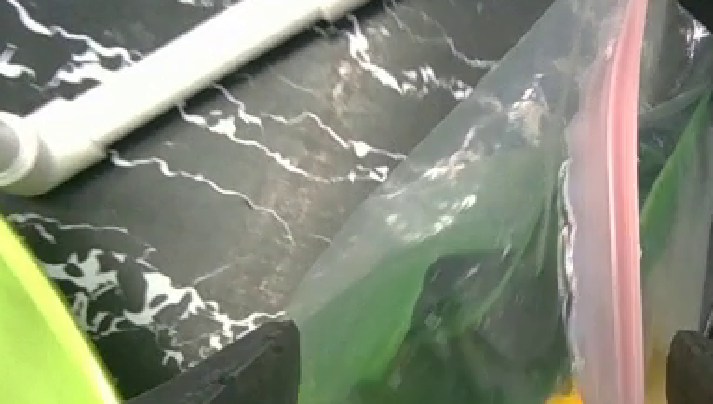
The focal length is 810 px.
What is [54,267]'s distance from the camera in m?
0.42

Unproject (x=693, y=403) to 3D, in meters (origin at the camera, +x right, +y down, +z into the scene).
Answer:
(0.052, 0.031, 0.118)

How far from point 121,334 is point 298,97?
0.484 ft

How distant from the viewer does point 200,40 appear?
41.0 centimetres

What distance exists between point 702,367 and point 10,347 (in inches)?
14.74

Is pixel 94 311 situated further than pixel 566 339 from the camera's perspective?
Yes

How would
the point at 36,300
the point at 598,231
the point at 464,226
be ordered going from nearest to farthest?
the point at 598,231 → the point at 464,226 → the point at 36,300

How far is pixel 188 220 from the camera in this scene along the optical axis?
424mm

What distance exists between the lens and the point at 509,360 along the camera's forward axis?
0.14 meters

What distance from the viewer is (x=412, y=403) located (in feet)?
0.52

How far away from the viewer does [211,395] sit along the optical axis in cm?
10.7

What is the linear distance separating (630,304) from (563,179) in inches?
1.03

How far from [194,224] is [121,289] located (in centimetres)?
4.7

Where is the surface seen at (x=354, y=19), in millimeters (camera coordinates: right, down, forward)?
(1, -96, 436)

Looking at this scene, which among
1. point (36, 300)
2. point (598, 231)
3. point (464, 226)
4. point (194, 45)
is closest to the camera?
point (598, 231)

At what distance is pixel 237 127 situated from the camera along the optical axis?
16.94 inches

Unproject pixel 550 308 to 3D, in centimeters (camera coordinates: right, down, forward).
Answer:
(3.5, 1.9, 14.0)

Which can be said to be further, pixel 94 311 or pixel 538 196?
pixel 94 311

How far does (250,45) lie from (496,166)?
0.899 ft

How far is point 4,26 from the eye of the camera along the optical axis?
0.44 m

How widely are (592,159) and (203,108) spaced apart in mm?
320

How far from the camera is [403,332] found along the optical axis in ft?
0.52

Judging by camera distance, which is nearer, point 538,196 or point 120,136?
point 538,196
